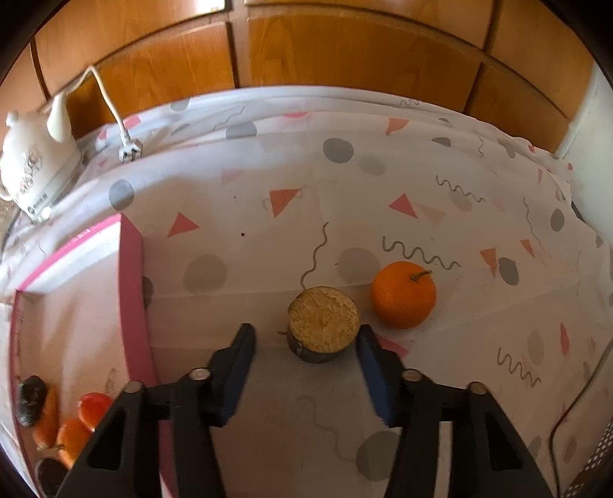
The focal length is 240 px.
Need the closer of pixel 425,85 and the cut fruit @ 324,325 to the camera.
The cut fruit @ 324,325
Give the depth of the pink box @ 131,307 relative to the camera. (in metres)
0.110 m
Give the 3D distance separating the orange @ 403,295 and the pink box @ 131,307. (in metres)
0.153 m
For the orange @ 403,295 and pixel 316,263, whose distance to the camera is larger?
Pixel 316,263
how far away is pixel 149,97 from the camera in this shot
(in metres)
0.233 m
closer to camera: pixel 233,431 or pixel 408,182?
Pixel 233,431
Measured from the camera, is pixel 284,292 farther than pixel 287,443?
Yes
